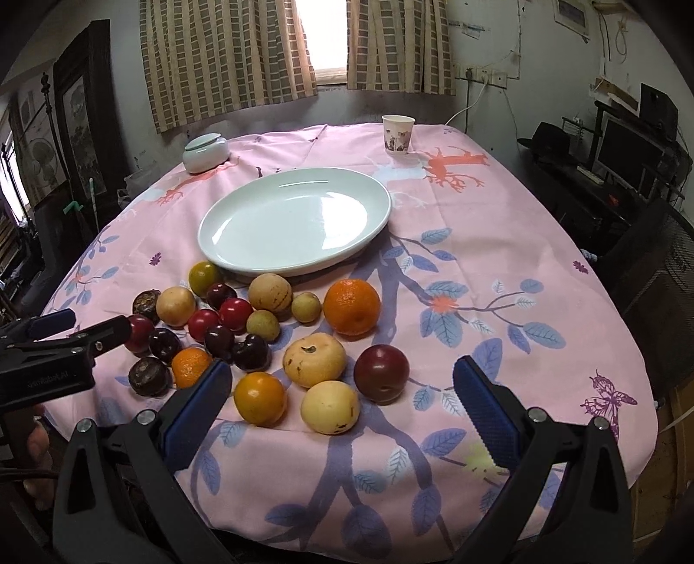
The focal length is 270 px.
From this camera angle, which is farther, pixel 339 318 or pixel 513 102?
pixel 513 102

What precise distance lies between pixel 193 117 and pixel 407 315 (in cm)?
144.7

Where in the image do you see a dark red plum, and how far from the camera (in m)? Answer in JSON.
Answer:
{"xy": [382, 373], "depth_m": 0.163}

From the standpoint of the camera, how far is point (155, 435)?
0.055 m

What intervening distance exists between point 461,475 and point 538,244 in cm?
29.0

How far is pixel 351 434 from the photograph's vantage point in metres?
0.154

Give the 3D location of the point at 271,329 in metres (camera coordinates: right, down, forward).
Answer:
(-0.060, 0.039, 0.217)

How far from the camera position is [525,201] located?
0.354 meters

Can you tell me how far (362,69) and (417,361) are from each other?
3.816 ft

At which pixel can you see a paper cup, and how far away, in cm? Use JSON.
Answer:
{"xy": [398, 133], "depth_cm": 49.4}

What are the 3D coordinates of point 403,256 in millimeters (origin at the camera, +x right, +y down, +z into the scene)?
(66, -30, 290)

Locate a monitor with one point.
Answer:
(629, 152)

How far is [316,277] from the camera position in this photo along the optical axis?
10.86 inches

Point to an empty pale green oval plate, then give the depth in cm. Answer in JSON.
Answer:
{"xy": [295, 221], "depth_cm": 34.8}

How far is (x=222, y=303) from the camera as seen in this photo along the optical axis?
23.4 centimetres

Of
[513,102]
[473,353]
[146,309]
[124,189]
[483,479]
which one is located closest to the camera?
[483,479]

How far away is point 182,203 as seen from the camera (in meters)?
0.459

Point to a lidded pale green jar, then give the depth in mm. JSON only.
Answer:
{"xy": [205, 153], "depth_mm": 567}

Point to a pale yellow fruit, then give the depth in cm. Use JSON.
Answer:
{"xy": [331, 407], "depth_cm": 14.9}

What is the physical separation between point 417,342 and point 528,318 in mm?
114

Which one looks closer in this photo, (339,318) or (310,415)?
(310,415)

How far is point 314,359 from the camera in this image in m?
0.177

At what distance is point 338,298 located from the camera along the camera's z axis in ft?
0.674
